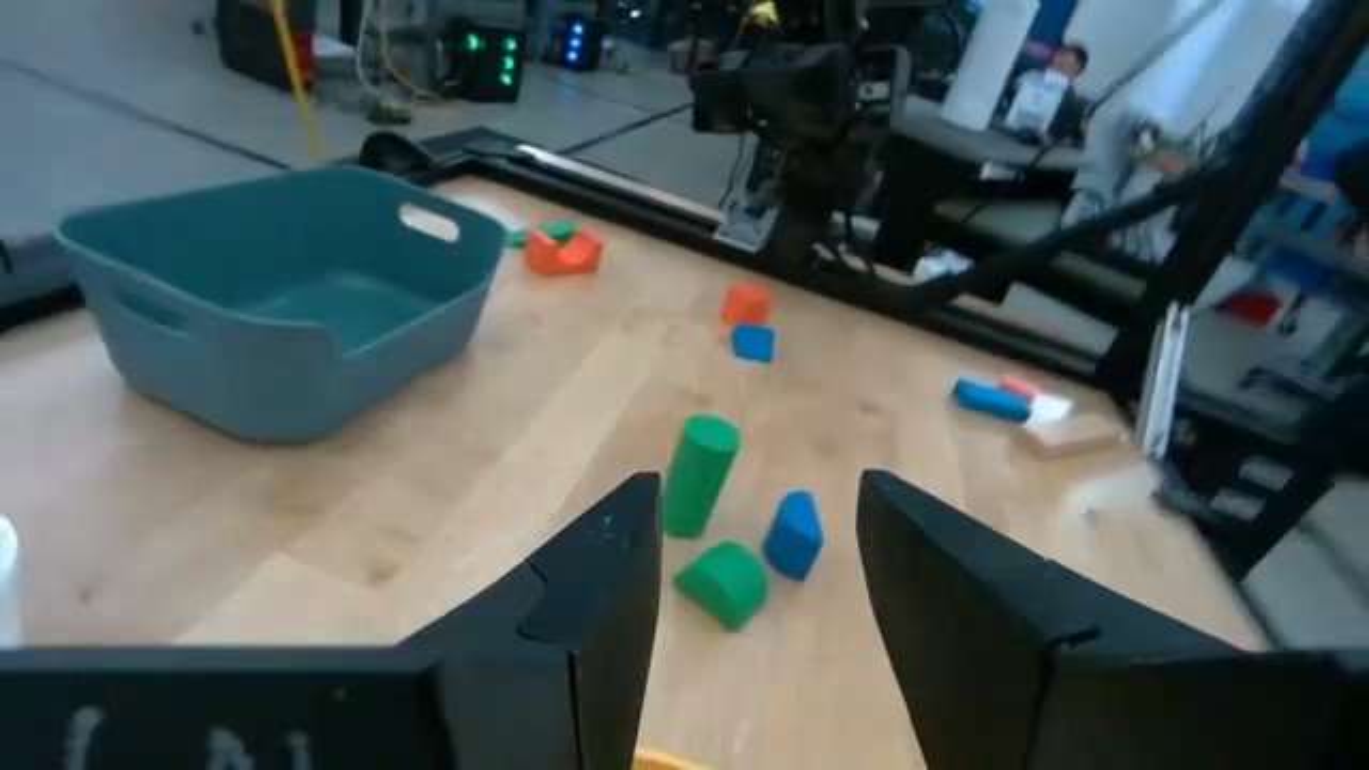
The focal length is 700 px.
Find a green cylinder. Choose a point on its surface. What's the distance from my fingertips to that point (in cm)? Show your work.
Where the fingertips would meet: at (754, 513), depth ≈ 11.0 cm
Green cylinder: at (711, 439), depth ≈ 33.7 cm
Ahead = object depth - fingertip depth = 33.7 - 11.0 = 22.7 cm
Right of the fingertips ≈ 0.0 cm
Down from the fingertips ≈ 0.4 cm
Total distance = √(ahead² + right² + down²) = √(22.7² + 0.0² + 0.4²) = 22.7 cm
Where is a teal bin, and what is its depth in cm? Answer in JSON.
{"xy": [279, 300], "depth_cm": 43.7}
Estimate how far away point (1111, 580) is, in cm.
43.0
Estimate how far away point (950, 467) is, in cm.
49.7
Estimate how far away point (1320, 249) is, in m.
3.699
